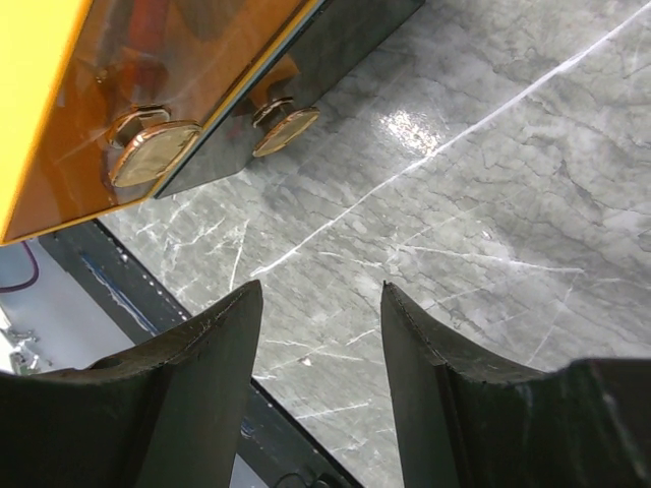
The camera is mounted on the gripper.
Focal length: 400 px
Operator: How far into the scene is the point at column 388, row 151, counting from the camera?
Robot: Roughly 217 millimetres from the viewpoint.
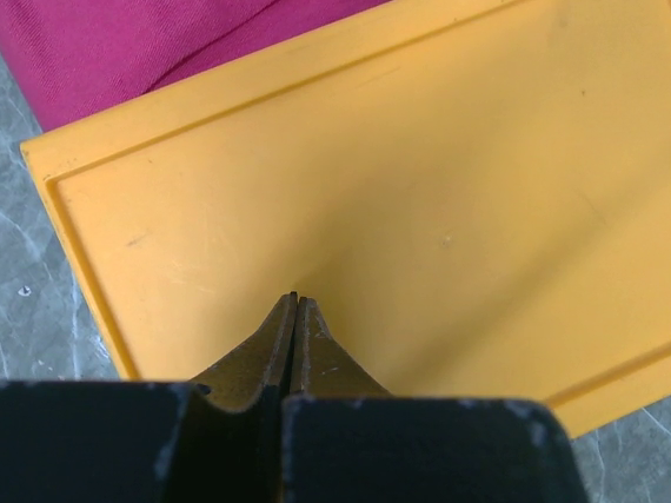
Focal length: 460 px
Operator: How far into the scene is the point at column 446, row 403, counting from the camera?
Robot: Roughly 33 millimetres from the viewpoint.
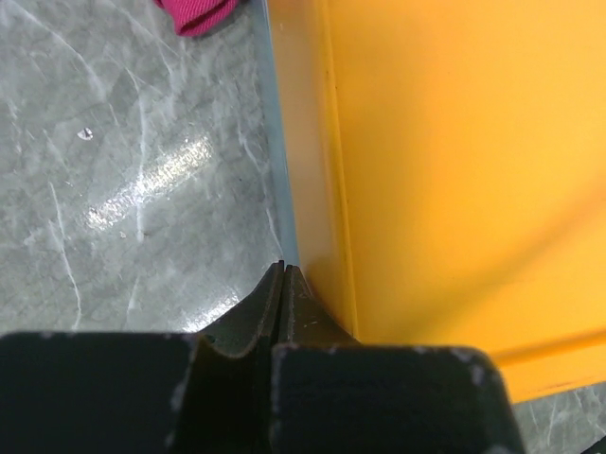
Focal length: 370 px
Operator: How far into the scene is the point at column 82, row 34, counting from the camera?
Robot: Roughly 195 millimetres from the viewpoint.
